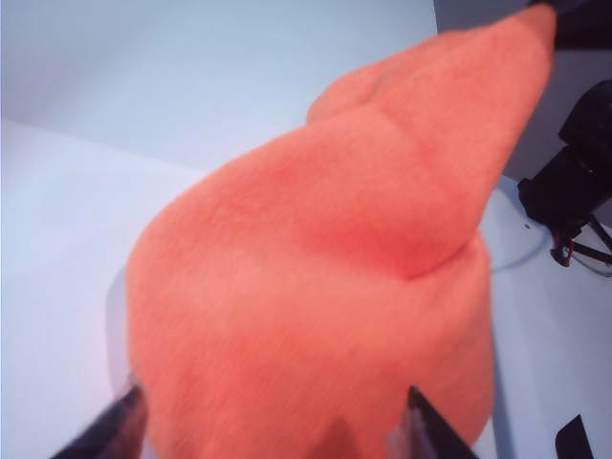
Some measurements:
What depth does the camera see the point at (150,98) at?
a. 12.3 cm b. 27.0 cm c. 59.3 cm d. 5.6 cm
b. 27.0 cm
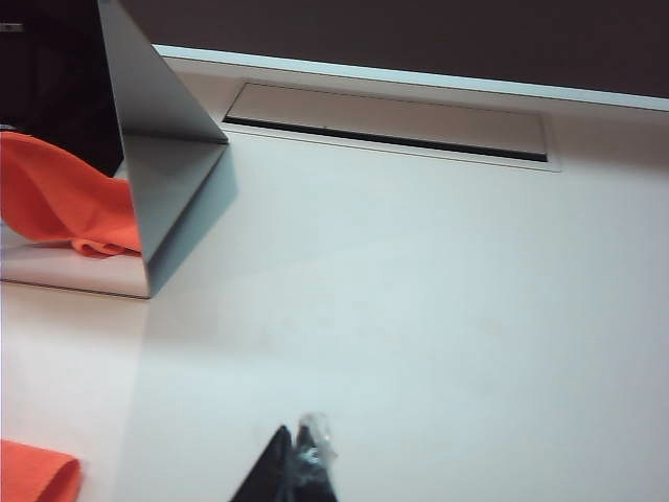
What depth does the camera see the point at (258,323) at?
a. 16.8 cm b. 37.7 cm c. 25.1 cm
b. 37.7 cm
